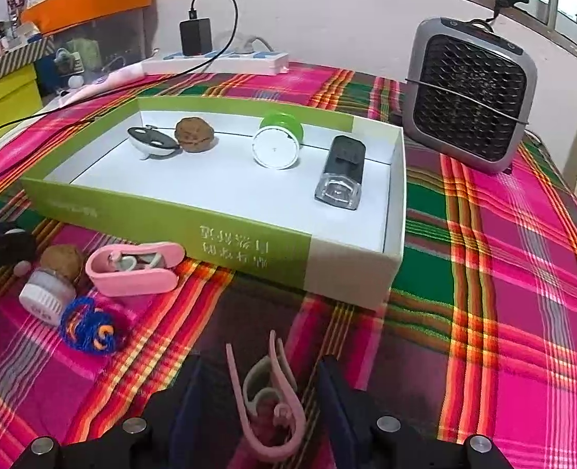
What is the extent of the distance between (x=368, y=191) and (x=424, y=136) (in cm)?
11.2

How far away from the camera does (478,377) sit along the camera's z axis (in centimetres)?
12.0

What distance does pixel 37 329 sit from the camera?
4.78 inches

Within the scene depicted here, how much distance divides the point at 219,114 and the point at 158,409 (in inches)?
9.49

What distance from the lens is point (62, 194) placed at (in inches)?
6.23

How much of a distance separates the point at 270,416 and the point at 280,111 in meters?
0.217

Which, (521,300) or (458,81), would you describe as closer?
(521,300)

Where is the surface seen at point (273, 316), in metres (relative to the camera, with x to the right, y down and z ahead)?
(-0.007, 0.037, 0.139)

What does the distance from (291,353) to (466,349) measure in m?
0.087

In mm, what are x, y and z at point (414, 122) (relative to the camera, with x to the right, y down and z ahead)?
(118, -107, 269)

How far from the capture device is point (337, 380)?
9.2cm

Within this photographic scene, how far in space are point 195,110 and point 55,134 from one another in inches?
8.29

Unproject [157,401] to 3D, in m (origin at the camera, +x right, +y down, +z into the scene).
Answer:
(-0.037, 0.047, 0.077)

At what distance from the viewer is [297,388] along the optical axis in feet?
0.379

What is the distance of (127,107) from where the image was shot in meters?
0.256

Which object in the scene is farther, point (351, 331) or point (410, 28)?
point (410, 28)

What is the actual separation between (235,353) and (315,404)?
0.040 meters

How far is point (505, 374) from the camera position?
12.0 centimetres

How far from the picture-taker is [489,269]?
17.1cm

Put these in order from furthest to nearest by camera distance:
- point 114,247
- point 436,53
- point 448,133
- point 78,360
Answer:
1. point 448,133
2. point 436,53
3. point 114,247
4. point 78,360

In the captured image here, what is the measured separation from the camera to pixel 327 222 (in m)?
0.187

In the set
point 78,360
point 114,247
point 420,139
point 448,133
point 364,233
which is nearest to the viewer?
point 78,360

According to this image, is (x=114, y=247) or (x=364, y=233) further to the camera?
(x=364, y=233)
